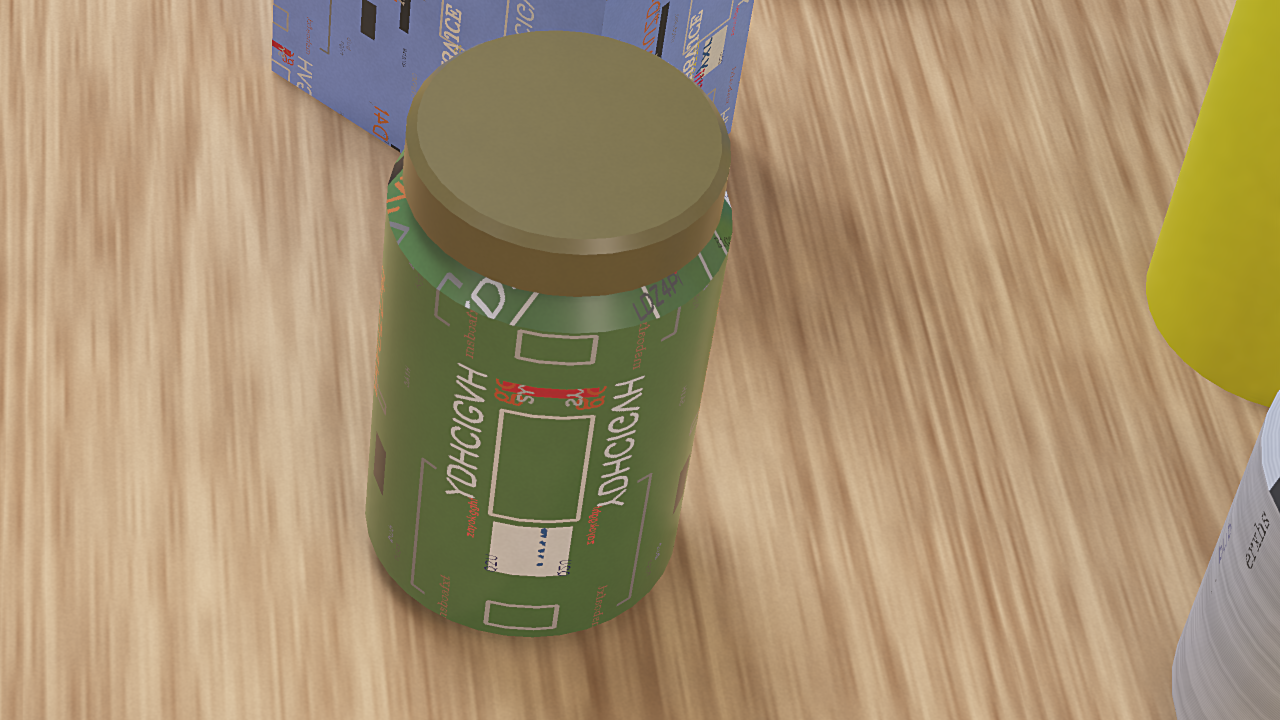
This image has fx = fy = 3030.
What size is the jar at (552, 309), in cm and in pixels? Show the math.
Real size ≈ 12.7 cm
Opposite edges: (529, 636), (572, 32)
Size in the image = √((572 − 529)² + (636 − 32)²) = 606 px
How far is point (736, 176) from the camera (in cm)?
74.3
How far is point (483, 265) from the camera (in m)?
0.561
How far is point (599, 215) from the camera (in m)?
0.558
